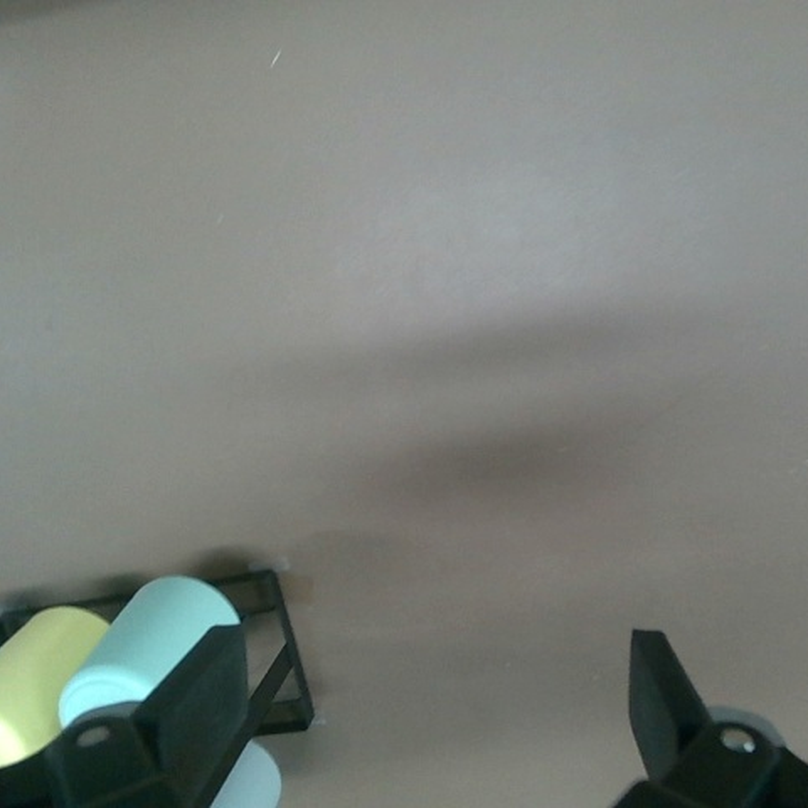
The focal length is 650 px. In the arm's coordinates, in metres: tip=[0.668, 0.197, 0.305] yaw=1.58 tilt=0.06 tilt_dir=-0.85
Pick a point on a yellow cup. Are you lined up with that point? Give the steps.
Yellow cup: pixel (2, 711)
Going straight down, the gripper lands at: (488, 423)
Error right in the image ~ -0.254 m
Error up in the image ~ -0.125 m
Image right, in the arm's axes = (cos(yaw), sin(yaw)) = (cos(1.58), sin(1.58)) = (-0.009, 1.000)
Image up, in the arm's axes = (-sin(yaw), cos(yaw)) = (-1.000, -0.009)
Move = error right * image right + error up * image up = -0.254 * (-0.009, 1.000) + (-0.125) * (-1.000, -0.009) = (0.127, -0.253) m
New position = tip + move = (0.668, 0.197) + (0.127, -0.253) = (0.795, -0.056) m
Distance to move = sqrt(0.127**2 + (-0.253)**2) = 0.283 m
Lined up (within 0.02 m)? 0.283 >= 0.02, so no
